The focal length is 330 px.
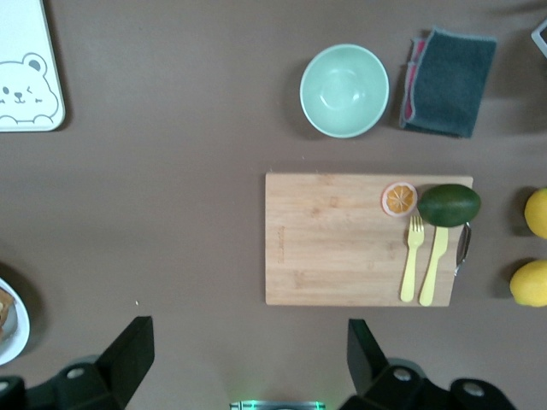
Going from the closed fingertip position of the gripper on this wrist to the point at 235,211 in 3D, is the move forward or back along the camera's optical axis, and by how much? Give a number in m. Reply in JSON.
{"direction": "forward", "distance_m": 0.392}

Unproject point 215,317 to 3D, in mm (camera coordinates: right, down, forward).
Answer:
(-112, 208, 618)

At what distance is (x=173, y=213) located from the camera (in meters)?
0.559

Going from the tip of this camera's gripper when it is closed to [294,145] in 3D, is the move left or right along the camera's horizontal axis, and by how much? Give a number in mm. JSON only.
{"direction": "right", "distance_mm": 40}

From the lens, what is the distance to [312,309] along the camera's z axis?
609 millimetres

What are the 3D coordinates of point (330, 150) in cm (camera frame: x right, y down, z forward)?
(8.7, -8.8, 52.4)

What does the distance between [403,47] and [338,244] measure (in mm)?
317

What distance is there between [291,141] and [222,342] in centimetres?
40.3

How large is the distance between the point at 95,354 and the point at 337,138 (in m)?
0.617

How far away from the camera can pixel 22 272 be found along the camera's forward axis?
23.48 inches

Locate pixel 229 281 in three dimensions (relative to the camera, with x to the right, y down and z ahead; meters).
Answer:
(-0.083, 0.135, 0.595)

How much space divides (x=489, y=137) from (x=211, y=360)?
63.2cm

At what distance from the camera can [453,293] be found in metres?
0.596

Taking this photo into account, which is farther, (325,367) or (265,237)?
(325,367)

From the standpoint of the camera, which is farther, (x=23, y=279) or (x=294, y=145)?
(x=23, y=279)

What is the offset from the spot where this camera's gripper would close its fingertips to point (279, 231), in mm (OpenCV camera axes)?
(17, -17, 388)

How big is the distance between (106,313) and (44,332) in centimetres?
13.6

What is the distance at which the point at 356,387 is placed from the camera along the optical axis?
13.2 cm

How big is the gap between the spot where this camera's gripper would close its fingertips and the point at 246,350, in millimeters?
525

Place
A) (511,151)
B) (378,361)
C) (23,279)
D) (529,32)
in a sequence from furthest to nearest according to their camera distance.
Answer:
(23,279), (511,151), (529,32), (378,361)

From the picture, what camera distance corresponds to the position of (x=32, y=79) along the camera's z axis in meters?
0.494

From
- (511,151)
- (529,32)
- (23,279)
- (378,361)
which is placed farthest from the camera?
(23,279)

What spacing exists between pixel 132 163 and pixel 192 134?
4.38 inches

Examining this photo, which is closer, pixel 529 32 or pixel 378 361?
pixel 378 361

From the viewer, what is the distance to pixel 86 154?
20.91 inches

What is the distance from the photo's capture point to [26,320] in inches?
23.06

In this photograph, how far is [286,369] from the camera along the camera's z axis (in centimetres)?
65.0
